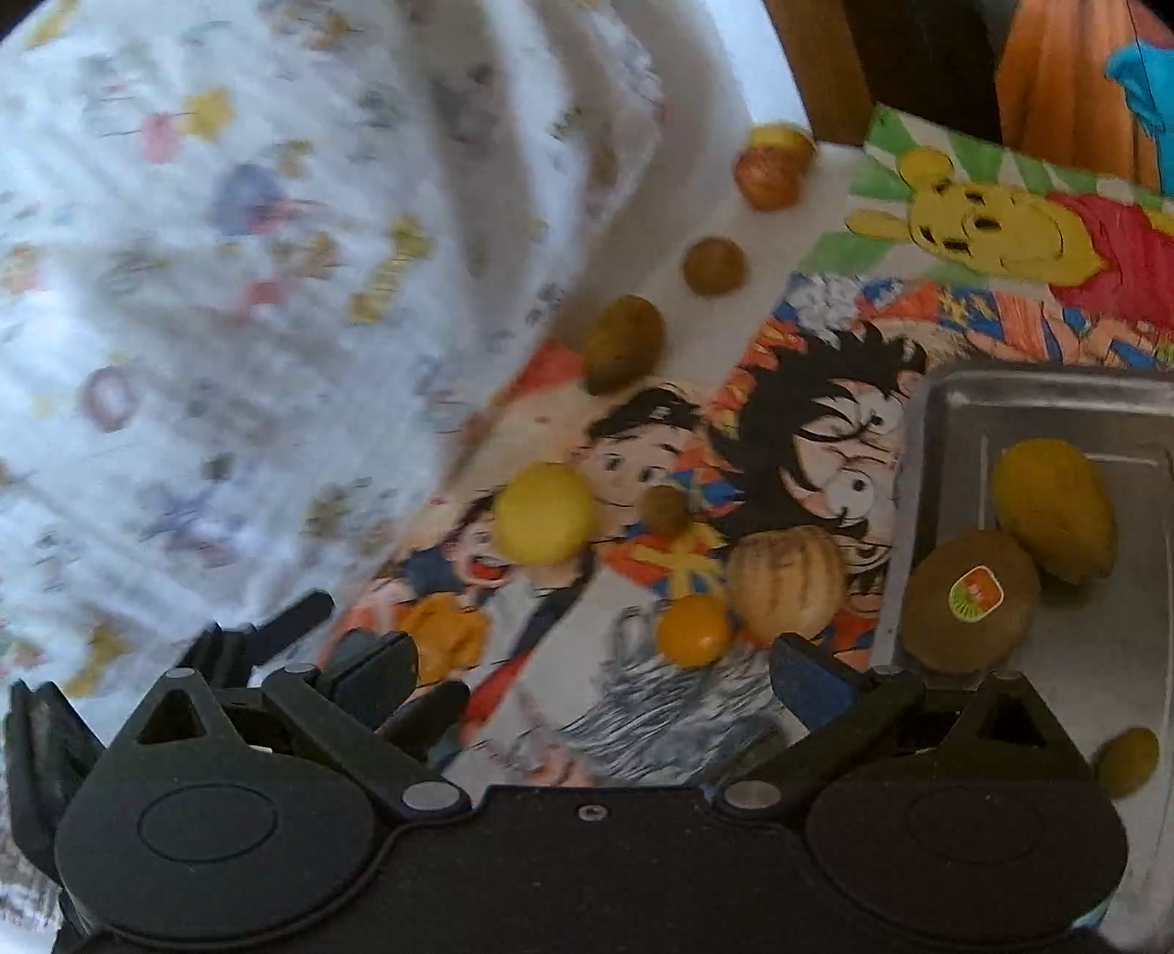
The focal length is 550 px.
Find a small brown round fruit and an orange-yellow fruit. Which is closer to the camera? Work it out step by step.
Small brown round fruit: pixel (666, 514), depth ≈ 28.3 cm
Orange-yellow fruit: pixel (695, 637), depth ≈ 23.4 cm
Comparison: 23.4 < 28.3
Closer to the camera: orange-yellow fruit
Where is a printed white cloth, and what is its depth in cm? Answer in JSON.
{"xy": [287, 233], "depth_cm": 22.5}
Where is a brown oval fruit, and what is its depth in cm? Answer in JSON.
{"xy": [715, 266], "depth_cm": 37.2}
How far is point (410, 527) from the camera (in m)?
0.363
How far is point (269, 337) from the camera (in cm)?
24.1
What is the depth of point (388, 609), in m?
0.356
